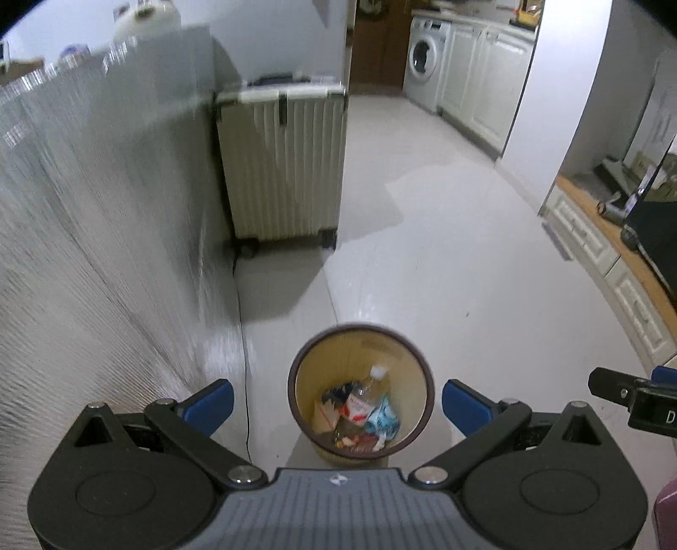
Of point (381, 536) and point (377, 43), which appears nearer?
point (381, 536)

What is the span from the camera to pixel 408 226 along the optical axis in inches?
46.86

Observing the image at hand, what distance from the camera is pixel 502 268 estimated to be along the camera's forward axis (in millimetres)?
1086

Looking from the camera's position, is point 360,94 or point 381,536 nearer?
point 381,536

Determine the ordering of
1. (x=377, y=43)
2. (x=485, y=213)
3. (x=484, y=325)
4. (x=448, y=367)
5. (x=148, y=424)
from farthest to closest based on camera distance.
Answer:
(x=377, y=43)
(x=485, y=213)
(x=484, y=325)
(x=448, y=367)
(x=148, y=424)

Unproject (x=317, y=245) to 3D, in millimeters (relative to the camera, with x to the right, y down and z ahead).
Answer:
(-70, -225, 1091)

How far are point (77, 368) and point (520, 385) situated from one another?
97.8 cm

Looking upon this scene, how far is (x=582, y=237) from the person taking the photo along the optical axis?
111.2cm

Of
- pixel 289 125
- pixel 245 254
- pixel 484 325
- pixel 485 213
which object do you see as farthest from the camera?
pixel 485 213

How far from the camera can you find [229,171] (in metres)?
0.77

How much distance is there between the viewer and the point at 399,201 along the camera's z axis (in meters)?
1.29

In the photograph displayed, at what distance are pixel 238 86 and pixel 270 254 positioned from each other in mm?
568

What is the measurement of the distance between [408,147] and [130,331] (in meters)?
1.85

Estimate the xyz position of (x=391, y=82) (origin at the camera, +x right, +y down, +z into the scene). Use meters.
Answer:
(0.532, -2.248, 2.510)

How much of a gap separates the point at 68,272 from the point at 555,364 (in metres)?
1.14

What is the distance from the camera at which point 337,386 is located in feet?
2.27

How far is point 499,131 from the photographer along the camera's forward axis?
4.914 ft

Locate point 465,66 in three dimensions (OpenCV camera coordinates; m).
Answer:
(0.873, -1.661, 1.550)

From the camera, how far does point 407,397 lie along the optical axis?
0.60 meters

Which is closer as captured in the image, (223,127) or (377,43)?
(223,127)

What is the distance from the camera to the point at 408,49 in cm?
204.8

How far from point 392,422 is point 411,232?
0.78 meters

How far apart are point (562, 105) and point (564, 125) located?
10.2 centimetres
